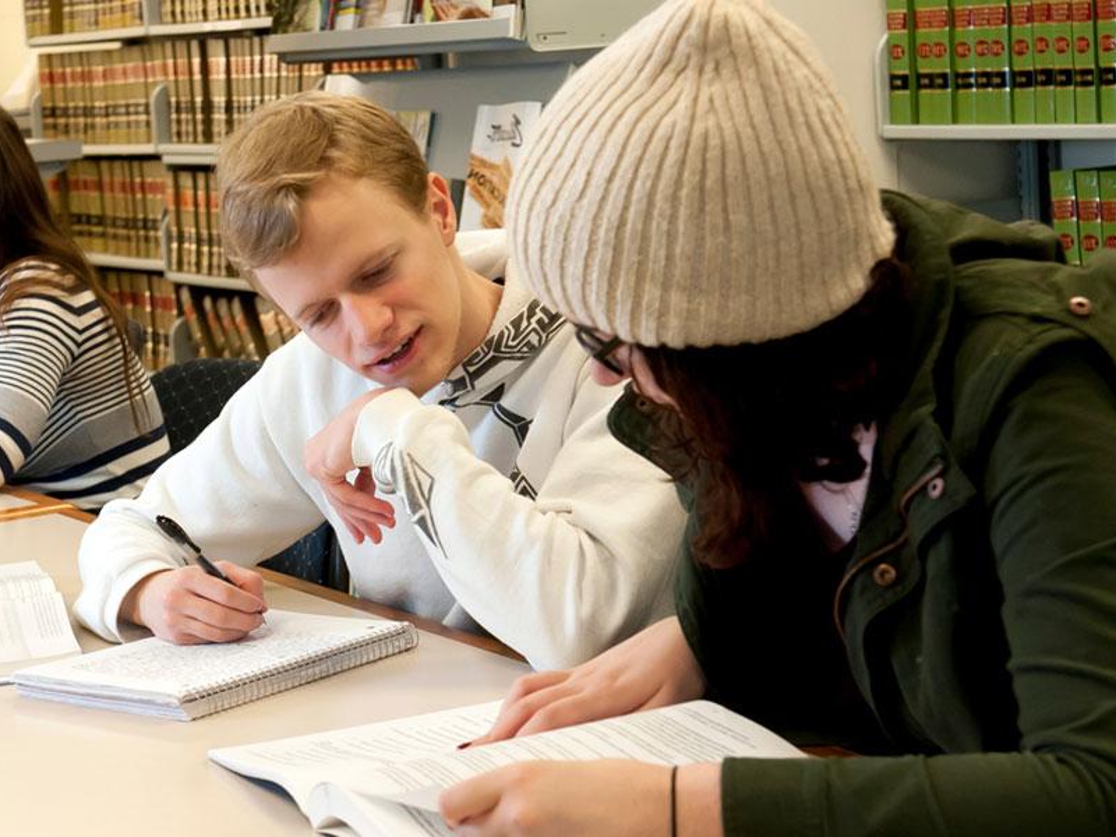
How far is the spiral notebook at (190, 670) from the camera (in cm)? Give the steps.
Edge pixels: (53, 701), (410, 624)
True size: about 29.0 cm
Apparent size = sqrt((410 - 53)^2 + (701 - 624)^2) = 365 px
Focal length: about 1690 px
Depth = focal length * true size / apparent size = 1690 * 29.0 / 365 = 134.3 cm
